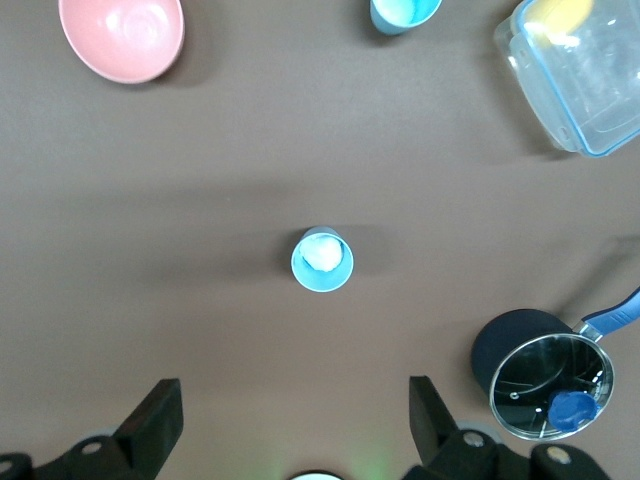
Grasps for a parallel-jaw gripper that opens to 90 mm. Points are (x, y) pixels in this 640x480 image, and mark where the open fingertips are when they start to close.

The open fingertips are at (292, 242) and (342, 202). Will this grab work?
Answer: No

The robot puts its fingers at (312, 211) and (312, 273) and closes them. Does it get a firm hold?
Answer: No

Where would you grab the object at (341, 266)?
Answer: [[292, 275], [356, 267]]

